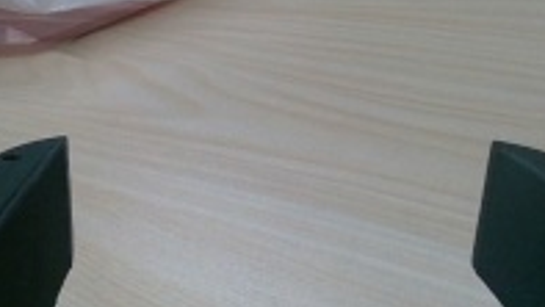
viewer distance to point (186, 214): 21 cm
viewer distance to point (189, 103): 25 cm
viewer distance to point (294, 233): 20 cm
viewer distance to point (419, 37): 27 cm
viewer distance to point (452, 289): 17 cm
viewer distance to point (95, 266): 19 cm
